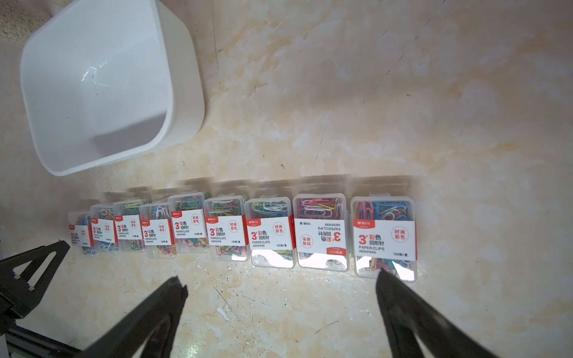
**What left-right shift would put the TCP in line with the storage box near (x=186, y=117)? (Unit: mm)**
The left/right gap between the gripper fingers and the storage box near (x=186, y=117) measures 103mm left.

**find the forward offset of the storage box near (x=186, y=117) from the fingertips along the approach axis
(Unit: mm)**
The storage box near (x=186, y=117) lies ahead of the gripper tips, along the gripper axis, by 155mm.

